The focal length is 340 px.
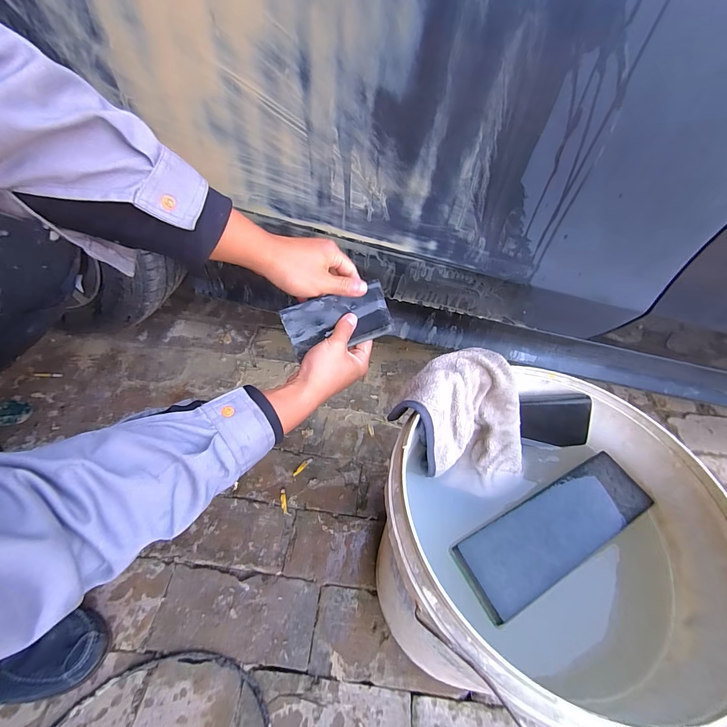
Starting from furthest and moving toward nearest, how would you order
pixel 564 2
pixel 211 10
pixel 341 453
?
pixel 341 453 → pixel 211 10 → pixel 564 2

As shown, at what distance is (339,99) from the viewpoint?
37.1 cm

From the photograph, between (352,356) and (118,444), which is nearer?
(118,444)

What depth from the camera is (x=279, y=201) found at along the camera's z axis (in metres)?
0.470

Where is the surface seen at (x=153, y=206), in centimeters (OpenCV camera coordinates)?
(-17.8, -13.4, 28.9)

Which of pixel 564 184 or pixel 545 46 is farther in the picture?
pixel 564 184

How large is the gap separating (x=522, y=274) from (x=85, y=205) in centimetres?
50.0

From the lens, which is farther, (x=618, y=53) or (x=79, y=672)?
(x=79, y=672)

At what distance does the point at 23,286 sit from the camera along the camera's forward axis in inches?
19.42

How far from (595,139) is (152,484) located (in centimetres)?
54.4

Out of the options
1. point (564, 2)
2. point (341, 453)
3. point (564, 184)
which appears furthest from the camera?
point (341, 453)

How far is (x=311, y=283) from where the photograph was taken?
411mm

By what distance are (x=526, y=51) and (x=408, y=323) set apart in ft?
1.316

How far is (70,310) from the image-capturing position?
0.742 m

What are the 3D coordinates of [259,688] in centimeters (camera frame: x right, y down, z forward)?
(-13.9, 43.6, 45.5)

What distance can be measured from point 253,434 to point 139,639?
0.391 meters

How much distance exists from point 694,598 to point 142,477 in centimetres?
50.7

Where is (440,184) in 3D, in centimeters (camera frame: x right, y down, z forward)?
(9.6, -22.3, 42.3)

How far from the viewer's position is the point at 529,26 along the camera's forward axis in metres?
0.304

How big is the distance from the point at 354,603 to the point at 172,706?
0.259 metres

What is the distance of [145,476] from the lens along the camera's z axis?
0.285m

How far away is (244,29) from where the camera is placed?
33.7 centimetres

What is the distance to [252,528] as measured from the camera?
0.591 meters
